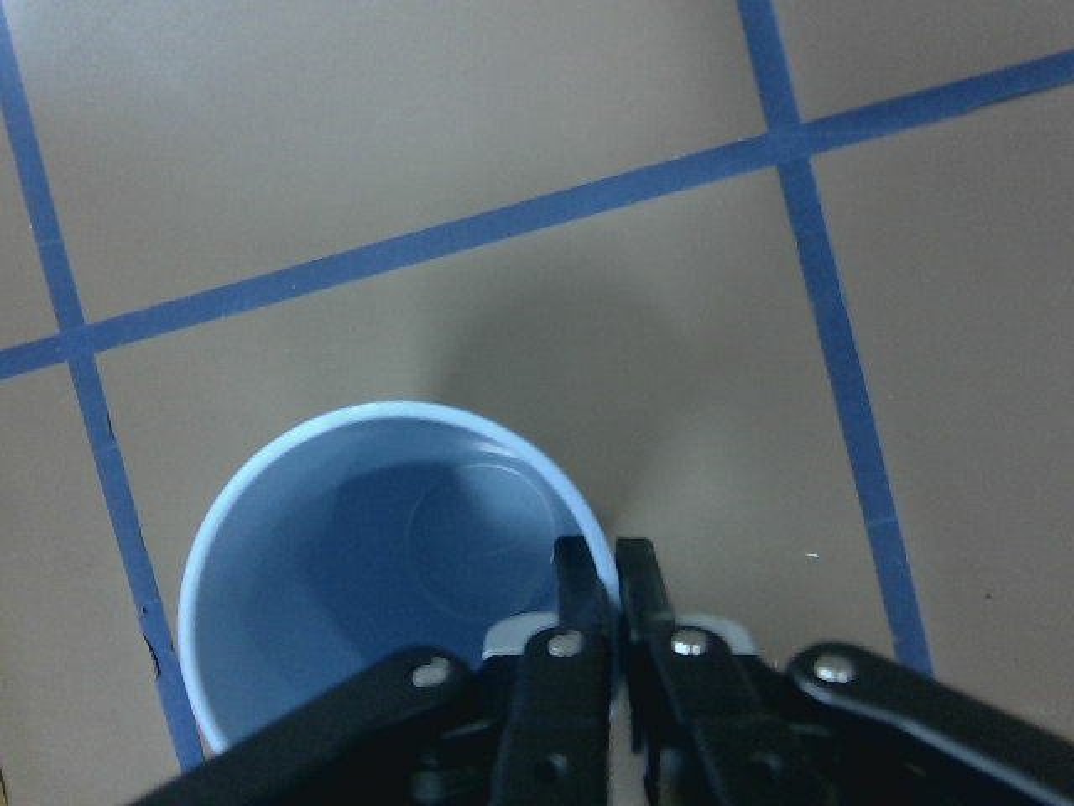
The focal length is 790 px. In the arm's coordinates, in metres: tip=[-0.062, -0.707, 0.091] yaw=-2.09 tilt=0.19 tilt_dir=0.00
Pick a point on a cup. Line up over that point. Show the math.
Cup: at (396, 524)
Spot straight below the gripper: (607, 591)
Offset right in the picture ≈ -0.064 m
Offset up in the picture ≈ 0.000 m
Picture right, in the arm's axes = (cos(yaw), sin(yaw)) = (cos(-2.09), sin(-2.09)) = (-0.496, -0.868)
Picture up, in the arm's axes = (-sin(yaw), cos(yaw)) = (0.868, -0.496)
Move = offset right * picture right + offset up * picture up = -0.064 * (-0.496, -0.868) + 0.000 * (0.868, -0.496) = (0.032, 0.056) m
Goal = tip + move = (-0.062, -0.707) + (0.032, 0.056) = (-0.030, -0.651) m
Length of the move = sqrt(0.032^2 + 0.056^2) = 0.064 m
Already lined up (within 0.02 m)? 0.064 >= 0.02, so no
